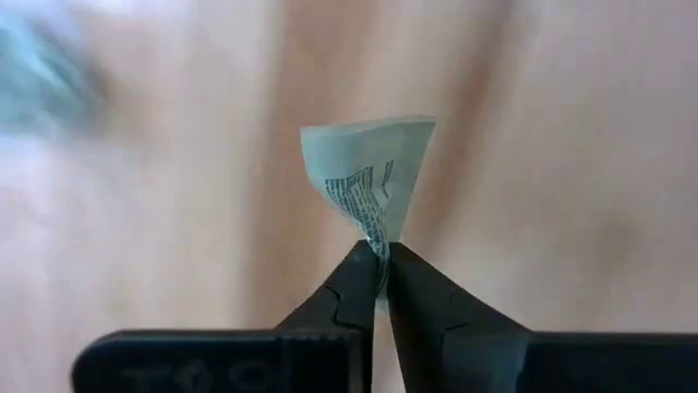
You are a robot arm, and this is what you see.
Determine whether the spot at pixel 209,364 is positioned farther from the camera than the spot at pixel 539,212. no
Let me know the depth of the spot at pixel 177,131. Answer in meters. 0.178 m
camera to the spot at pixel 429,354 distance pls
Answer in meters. 0.063 m
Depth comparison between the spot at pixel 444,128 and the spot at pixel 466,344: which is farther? the spot at pixel 444,128
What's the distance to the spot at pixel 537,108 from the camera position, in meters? 0.127 m
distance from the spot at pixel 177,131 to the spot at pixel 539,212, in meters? 0.170 m
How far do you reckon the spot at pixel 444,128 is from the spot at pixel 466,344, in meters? 0.104 m
